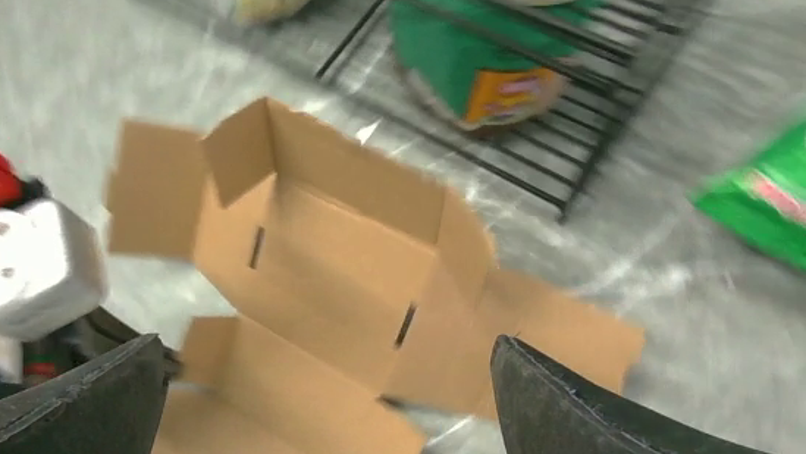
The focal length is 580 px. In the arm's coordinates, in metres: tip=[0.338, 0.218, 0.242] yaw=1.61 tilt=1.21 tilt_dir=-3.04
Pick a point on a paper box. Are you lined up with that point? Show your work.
Paper box: pixel (360, 276)
Going straight down, the gripper lands at: (403, 422)
Offset right in the picture ≈ -0.018 m
Offset up in the picture ≈ 0.078 m
Picture right, in the arm's axes = (cos(yaw), sin(yaw)) = (cos(1.61), sin(1.61)) = (-0.039, 0.999)
Picture up, in the arm's axes = (-sin(yaw), cos(yaw)) = (-0.999, -0.039)
Move = offset right * picture right + offset up * picture up = -0.018 * (-0.039, 0.999) + 0.078 * (-0.999, -0.039) = (-0.077, -0.021) m
New position = tip + move = (0.338, 0.218) + (-0.077, -0.021) = (0.261, 0.197) m
Length of the move = sqrt((-0.077)^2 + (-0.021)^2) = 0.080 m
Lined up (within 0.02 m)? 0.080 >= 0.02, so no
